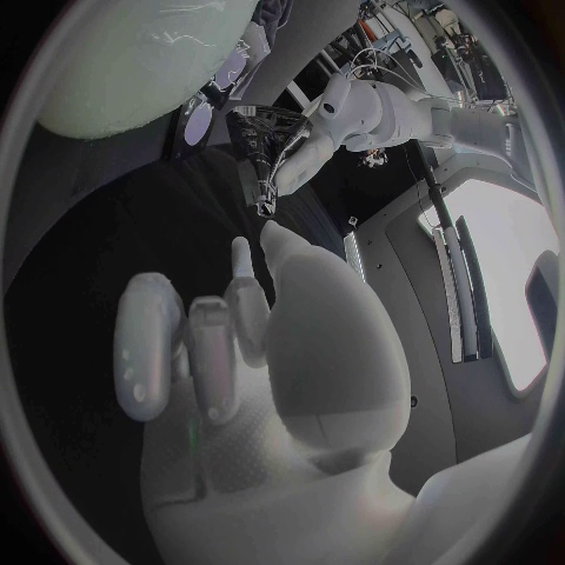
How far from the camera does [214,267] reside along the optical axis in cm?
62.9

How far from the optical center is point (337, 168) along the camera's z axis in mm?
2266

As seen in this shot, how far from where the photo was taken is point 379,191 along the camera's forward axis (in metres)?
2.213

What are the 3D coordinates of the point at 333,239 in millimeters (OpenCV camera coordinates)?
(860, -516, 2318)

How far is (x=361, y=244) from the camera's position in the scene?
2353mm

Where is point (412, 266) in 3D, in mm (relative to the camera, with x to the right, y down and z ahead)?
(1530, -135, 1416)

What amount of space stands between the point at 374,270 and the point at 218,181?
1976 mm

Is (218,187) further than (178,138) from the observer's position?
Yes

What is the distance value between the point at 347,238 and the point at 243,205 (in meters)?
2.423

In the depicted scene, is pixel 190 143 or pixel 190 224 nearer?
pixel 190 143

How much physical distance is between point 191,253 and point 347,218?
9.222 ft

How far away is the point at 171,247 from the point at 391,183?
9.943ft

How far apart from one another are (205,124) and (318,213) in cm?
215.5

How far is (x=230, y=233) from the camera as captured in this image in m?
0.763

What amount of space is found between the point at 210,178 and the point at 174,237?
1.386 feet

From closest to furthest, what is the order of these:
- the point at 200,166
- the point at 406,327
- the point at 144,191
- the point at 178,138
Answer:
the point at 178,138
the point at 144,191
the point at 200,166
the point at 406,327

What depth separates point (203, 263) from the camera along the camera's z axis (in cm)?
59.1

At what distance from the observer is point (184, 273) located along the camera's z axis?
513mm

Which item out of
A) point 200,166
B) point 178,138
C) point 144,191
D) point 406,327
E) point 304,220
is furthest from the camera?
point 304,220

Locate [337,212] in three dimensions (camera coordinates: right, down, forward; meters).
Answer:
(1.093, -1.017, 2.694)

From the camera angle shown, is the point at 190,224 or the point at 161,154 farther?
the point at 190,224

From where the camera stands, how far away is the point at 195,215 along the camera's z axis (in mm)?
630

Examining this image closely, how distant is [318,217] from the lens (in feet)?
7.012
